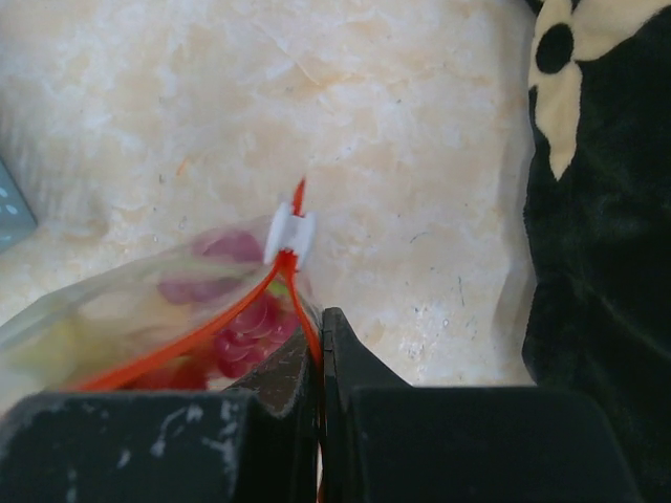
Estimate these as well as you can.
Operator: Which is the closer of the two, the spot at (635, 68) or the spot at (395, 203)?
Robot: The spot at (635, 68).
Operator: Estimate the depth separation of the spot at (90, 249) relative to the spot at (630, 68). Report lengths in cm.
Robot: 10.7 cm.
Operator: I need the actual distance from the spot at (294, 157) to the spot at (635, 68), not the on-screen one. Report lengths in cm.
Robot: 22.1 cm.
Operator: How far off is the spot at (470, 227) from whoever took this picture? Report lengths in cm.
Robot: 32.7 cm.
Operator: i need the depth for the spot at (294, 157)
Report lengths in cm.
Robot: 32.3 cm.
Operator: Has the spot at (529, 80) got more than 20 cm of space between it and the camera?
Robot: Yes.
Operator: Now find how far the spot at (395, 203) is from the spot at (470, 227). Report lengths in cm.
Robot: 6.3 cm.
